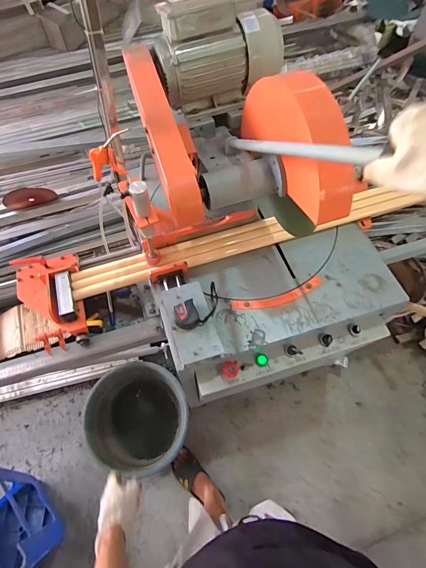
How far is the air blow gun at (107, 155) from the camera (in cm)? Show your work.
Opposite edges: (125, 128), (124, 175)
Real size ≈ 11.4 cm
Size in pixels = √((125 − 124)² + (175 − 128)²) = 47 px
Focal length ≈ 340 px
Depth = focal length × real size / size in pixels = 340 × 11.4 / 47 = 82.5 cm
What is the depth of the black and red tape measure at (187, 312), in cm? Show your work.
Opposite edges: (180, 302), (191, 329)
Real size ≈ 6.9 cm
Size in pixels = √((191 − 180)² + (329 − 302)²) = 29 px
Depth = focal length × real size / size in pixels = 340 × 6.9 / 29 = 80.9 cm
